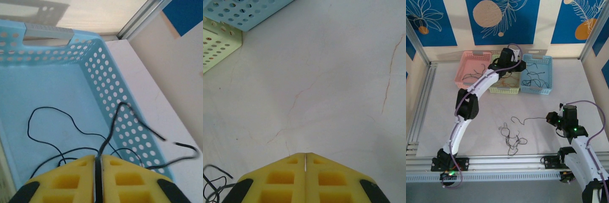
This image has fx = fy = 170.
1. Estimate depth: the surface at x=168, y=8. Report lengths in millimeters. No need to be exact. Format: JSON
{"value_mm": 479}
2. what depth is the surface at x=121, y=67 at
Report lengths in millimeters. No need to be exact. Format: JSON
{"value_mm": 464}
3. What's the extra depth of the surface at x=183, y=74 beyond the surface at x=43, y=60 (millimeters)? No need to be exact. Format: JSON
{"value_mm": 216}
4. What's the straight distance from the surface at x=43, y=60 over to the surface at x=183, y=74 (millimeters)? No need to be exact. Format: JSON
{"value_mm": 413}
